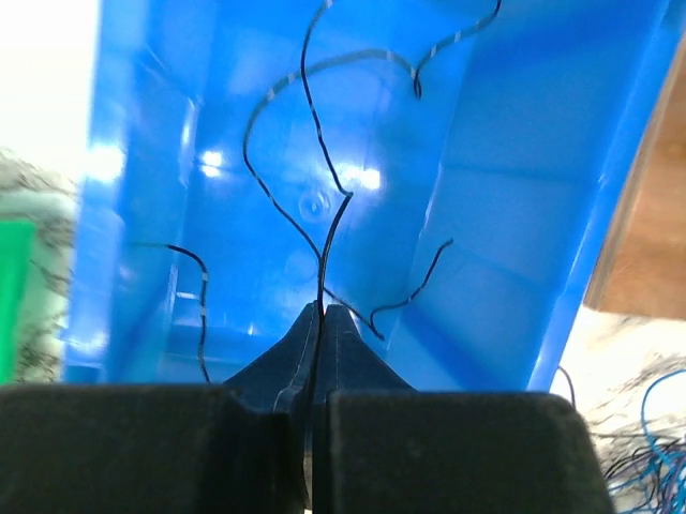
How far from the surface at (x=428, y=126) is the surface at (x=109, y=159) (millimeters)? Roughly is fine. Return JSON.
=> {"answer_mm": 165}
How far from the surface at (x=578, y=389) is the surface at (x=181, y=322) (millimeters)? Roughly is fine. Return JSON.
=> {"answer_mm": 274}
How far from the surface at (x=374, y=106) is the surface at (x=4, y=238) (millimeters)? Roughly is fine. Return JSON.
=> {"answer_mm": 170}
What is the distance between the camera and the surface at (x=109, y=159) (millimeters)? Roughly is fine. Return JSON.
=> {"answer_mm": 98}
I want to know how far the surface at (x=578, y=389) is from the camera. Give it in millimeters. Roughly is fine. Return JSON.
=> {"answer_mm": 301}
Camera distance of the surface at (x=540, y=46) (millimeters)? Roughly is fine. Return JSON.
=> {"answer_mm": 168}
